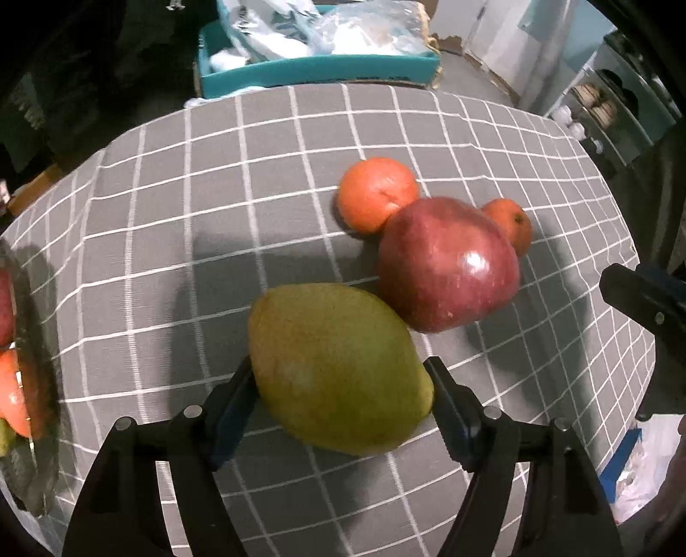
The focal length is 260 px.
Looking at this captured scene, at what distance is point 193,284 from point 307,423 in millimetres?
97

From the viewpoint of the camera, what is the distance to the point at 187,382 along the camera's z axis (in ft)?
0.362

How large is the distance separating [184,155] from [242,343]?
13.5 centimetres

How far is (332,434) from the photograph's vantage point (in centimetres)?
7.9

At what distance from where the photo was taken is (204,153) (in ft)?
0.478

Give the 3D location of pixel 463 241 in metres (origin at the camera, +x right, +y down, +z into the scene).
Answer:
(0.047, -0.019, 0.093)

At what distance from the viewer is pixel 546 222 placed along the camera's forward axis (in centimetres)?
19.3

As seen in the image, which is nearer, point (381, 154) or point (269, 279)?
point (269, 279)

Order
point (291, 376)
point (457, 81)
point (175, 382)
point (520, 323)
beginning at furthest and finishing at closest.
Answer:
1. point (457, 81)
2. point (520, 323)
3. point (175, 382)
4. point (291, 376)

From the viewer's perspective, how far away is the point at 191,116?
0.465 ft

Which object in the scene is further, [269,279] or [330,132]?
[330,132]

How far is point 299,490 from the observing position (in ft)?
0.352

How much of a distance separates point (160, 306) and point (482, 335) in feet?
0.639

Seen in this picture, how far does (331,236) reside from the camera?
0.153 metres

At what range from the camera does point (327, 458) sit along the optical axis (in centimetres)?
11.7

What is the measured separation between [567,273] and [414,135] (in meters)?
0.189

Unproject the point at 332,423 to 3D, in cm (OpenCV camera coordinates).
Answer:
(-0.3, 4.3, 7.7)
